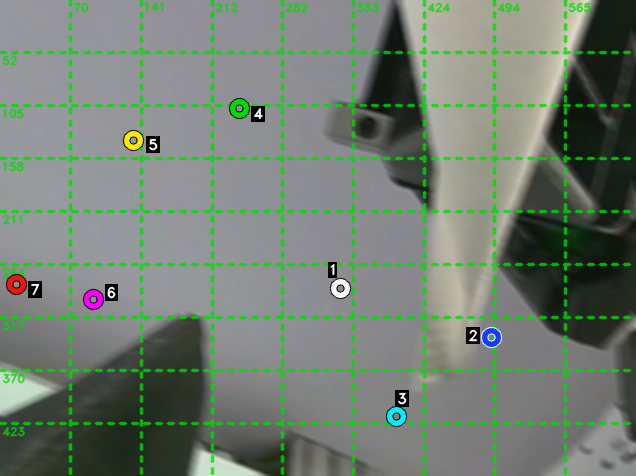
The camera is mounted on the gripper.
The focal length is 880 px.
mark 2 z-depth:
85 cm
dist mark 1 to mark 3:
16 cm
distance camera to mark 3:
89 cm
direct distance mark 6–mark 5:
16 cm
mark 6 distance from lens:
84 cm
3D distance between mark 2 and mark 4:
33 cm
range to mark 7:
83 cm
